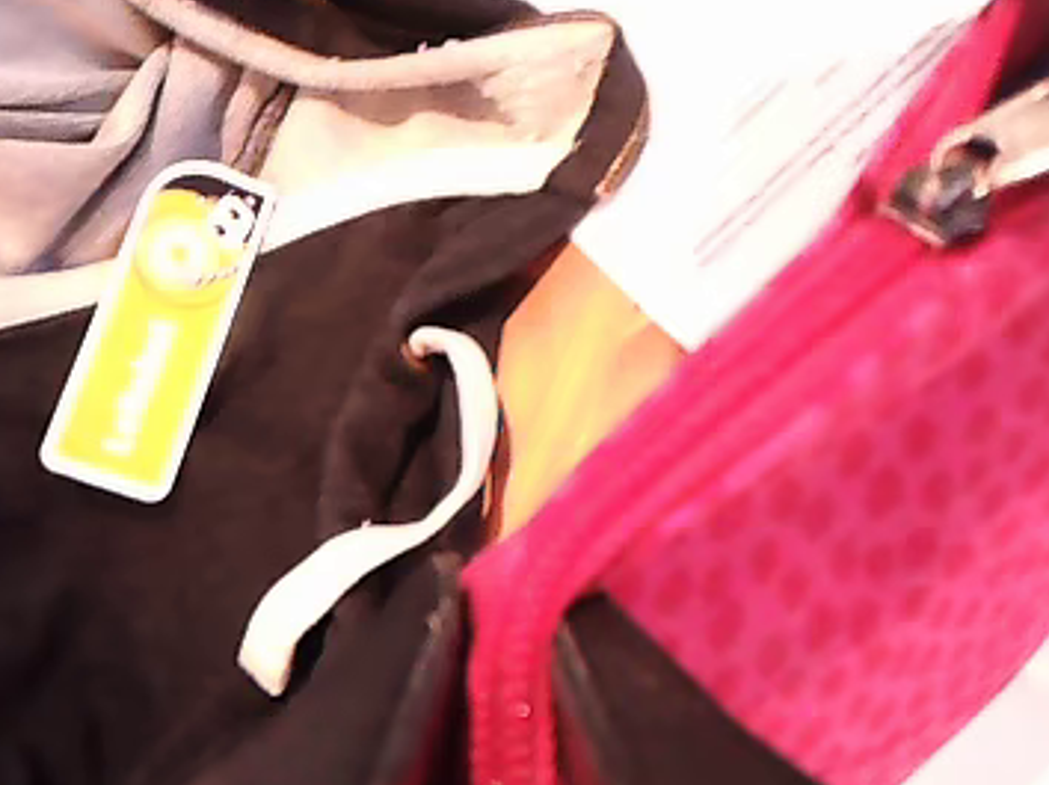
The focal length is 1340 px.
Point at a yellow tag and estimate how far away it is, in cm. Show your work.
Pixel: (120, 431)
Endpoints: (99, 488), (216, 165)
Size in the image = √((216 − 99)² + (488 − 165)²) = 344 px
Real size ≈ 10.1 cm
Distance = focal length × real size ÷ size in the image = 1340 × 10.1 ÷ 344 = 39.3 cm
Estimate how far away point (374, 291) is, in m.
0.38
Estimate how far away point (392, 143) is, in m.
0.41
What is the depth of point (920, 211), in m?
0.13
